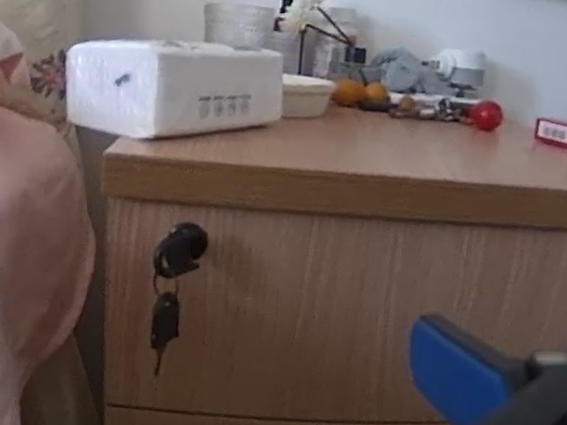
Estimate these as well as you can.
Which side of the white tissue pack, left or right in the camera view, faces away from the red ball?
left
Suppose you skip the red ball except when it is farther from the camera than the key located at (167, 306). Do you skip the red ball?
no
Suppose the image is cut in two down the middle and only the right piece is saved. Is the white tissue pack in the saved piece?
no
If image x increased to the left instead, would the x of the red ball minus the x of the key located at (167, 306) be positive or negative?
negative
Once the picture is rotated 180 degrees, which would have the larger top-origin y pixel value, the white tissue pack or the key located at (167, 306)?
the white tissue pack
